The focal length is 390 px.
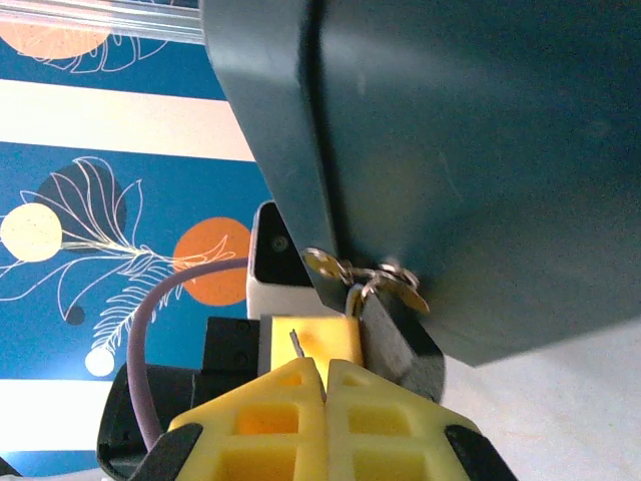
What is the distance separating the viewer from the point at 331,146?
0.067m

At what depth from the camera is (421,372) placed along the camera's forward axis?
0.282 ft

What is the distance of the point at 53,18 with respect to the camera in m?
0.668

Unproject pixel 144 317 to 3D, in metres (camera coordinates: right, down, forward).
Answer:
(-0.082, 0.037, 0.186)

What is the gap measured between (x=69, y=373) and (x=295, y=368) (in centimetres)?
77.3

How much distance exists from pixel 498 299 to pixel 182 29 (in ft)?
2.494

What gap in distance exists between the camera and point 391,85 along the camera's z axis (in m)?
0.049

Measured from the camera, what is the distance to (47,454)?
69.0 cm

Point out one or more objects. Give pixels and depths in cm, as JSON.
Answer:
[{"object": "padlock", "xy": [396, 342], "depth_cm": 9.2}, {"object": "thin silvery key", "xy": [295, 344], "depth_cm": 11.8}, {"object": "blue painted box", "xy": [481, 150], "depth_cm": 5.2}]

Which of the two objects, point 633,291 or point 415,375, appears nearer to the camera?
point 633,291

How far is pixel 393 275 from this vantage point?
10.7 centimetres

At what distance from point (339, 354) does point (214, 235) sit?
634mm

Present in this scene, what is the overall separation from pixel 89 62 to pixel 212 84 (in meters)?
0.214

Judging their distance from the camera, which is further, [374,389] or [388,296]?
[388,296]

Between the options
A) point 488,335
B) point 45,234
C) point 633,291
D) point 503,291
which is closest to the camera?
point 633,291

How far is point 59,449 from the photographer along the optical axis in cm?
69.1

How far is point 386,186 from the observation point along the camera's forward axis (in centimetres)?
7.1

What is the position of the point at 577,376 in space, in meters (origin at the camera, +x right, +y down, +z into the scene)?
(0.119, 0.063, 0.178)
